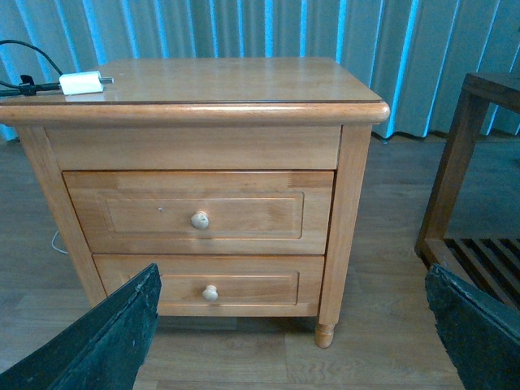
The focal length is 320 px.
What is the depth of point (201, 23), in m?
1.359
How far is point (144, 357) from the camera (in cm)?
8.8
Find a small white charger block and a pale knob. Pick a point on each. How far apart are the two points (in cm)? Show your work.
Small white charger block: at (85, 81), depth ≈ 41.0 cm
Pale knob: at (210, 294), depth ≈ 53.3 cm
Difference in the image plane ≈ 33.8 cm
Depth difference = 53.3 - 41.0 = 12.3 cm
Distance = √(difference in the image plane² + depth difference²) = √(33.8² + 12.3²) = 36.0 cm
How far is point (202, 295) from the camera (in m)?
0.560
